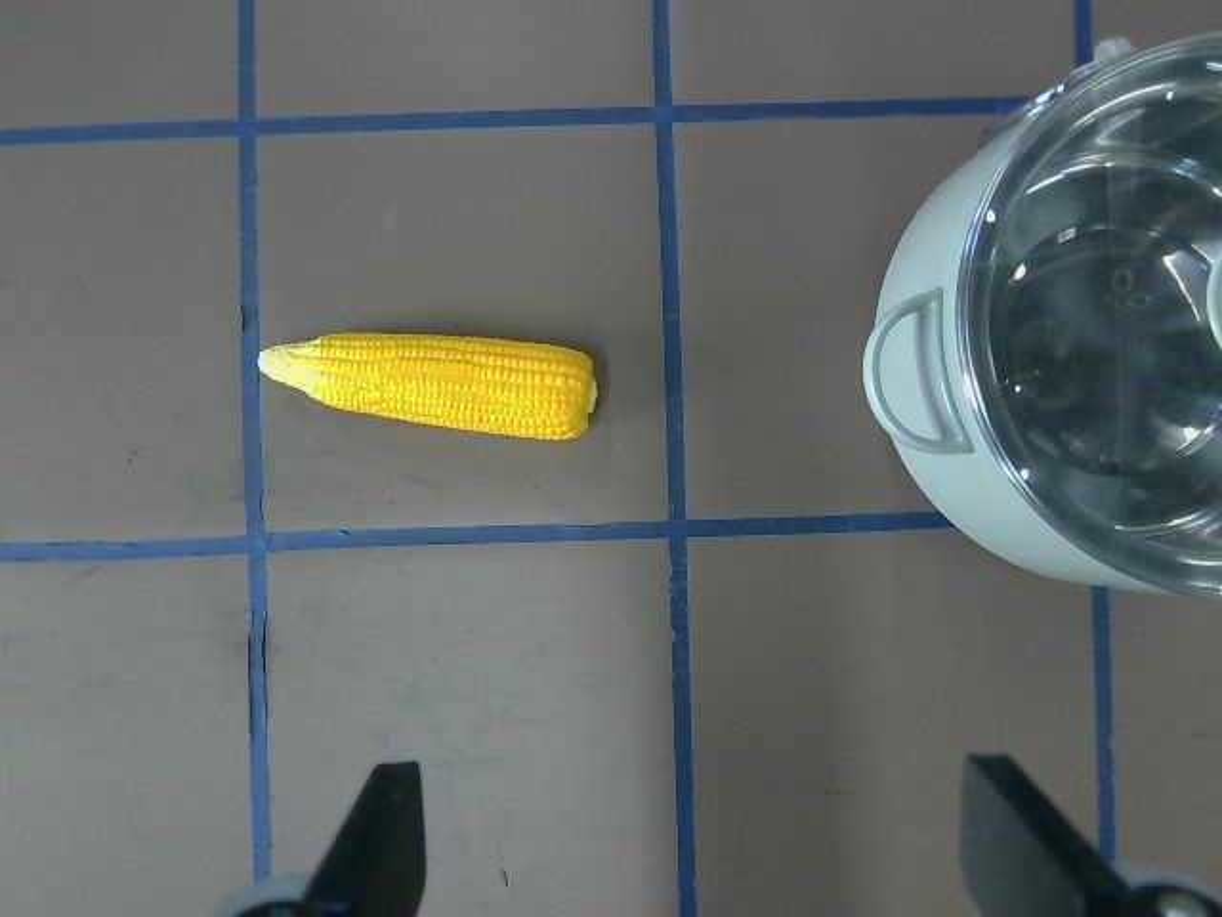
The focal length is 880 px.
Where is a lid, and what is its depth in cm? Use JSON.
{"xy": [1093, 256], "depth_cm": 45.7}
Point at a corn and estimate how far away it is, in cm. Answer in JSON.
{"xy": [527, 390], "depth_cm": 45.6}
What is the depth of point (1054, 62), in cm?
50.4
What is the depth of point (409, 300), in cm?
50.3
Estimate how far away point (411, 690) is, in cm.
49.8
